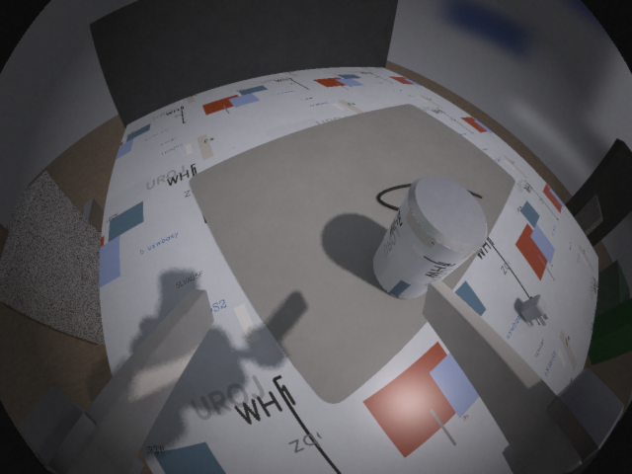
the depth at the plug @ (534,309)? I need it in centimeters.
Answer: Its depth is about 17.9 cm.
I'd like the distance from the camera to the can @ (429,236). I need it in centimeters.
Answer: The camera is 13.4 cm from the can @ (429,236).
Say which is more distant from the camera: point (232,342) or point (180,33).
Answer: Point (180,33) is the farther one.
